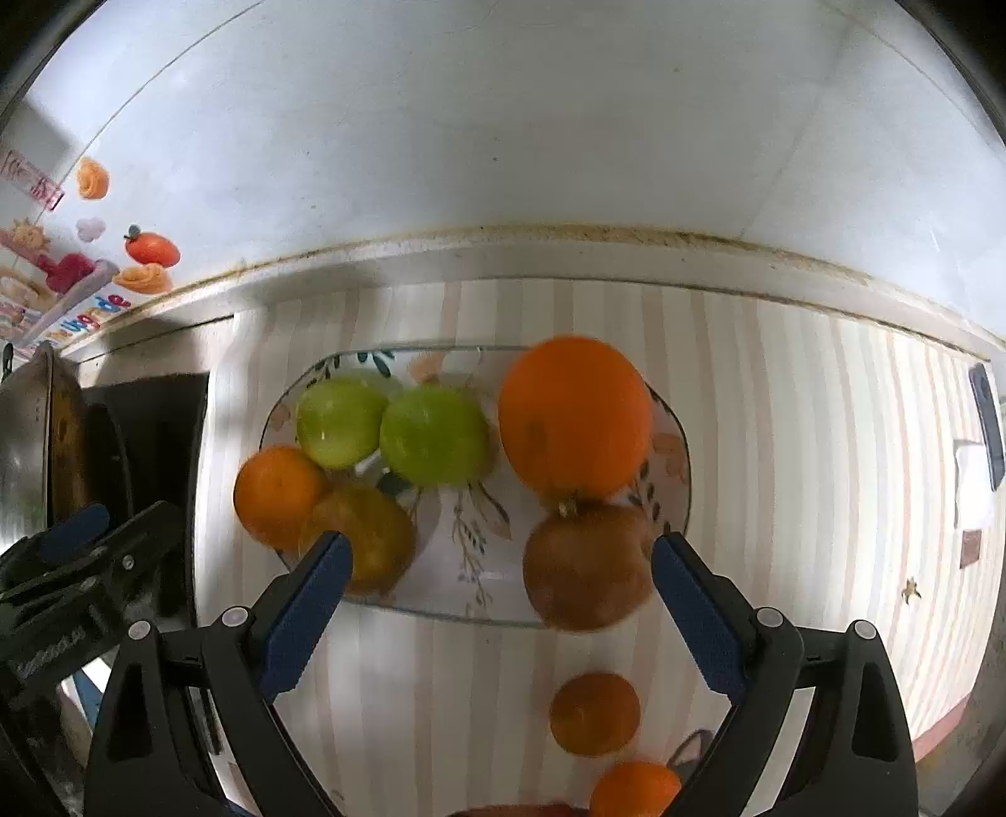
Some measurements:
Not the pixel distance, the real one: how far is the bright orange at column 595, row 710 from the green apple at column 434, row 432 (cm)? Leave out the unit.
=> 17.3
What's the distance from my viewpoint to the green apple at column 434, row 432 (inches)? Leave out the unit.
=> 7.6
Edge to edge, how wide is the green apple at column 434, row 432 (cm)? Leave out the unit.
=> 5.7
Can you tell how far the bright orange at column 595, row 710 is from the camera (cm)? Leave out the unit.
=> 16.2
